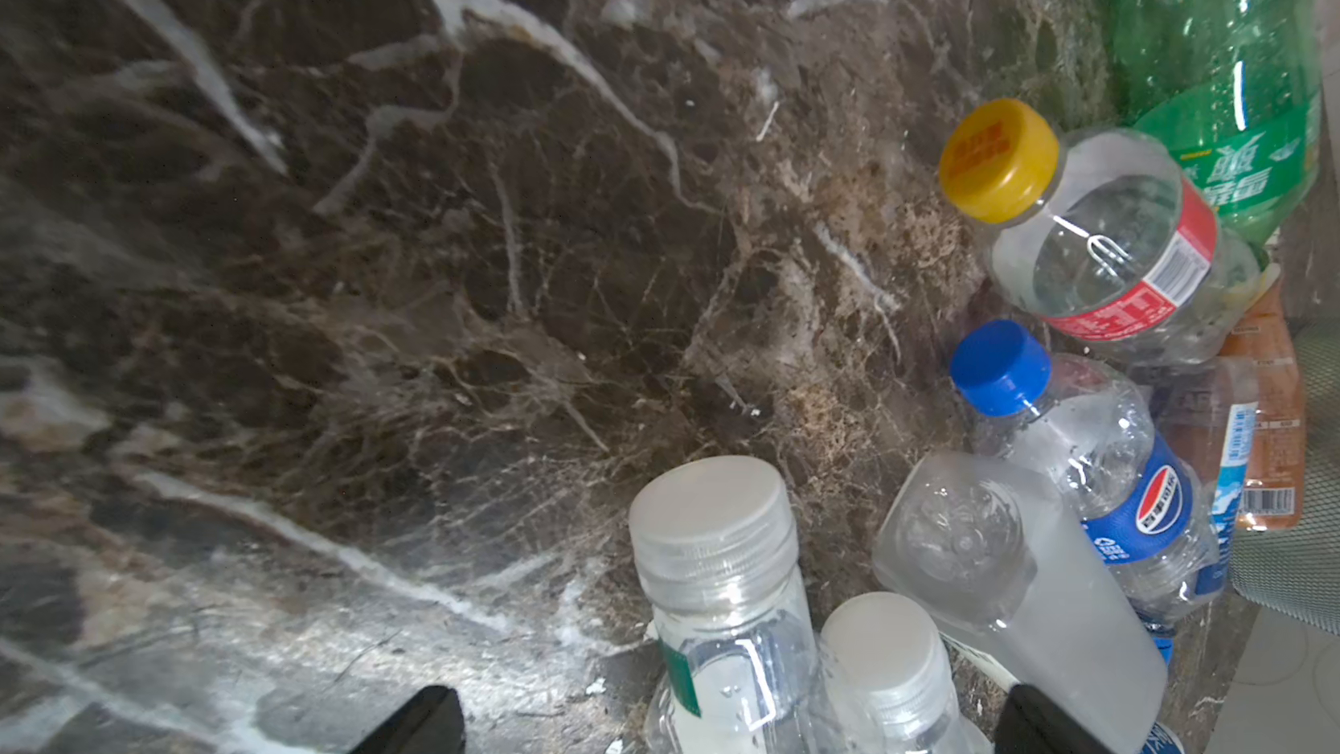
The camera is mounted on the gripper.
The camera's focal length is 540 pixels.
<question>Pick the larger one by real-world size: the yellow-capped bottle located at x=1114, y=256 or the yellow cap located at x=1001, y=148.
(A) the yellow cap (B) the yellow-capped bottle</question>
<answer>(B) the yellow-capped bottle</answer>
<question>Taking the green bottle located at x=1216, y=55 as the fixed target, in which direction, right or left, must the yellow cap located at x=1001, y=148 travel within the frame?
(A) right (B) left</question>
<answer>(A) right</answer>
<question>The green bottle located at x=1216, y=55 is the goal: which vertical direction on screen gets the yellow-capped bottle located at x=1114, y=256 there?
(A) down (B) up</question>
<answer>(B) up</answer>
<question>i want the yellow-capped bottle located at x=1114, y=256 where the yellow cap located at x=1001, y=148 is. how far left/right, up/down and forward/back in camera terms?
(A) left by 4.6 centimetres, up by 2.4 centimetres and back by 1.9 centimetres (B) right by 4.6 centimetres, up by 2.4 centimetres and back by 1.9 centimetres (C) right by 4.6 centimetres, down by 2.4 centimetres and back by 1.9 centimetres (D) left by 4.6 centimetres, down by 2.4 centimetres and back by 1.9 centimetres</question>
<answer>(A) left by 4.6 centimetres, up by 2.4 centimetres and back by 1.9 centimetres</answer>
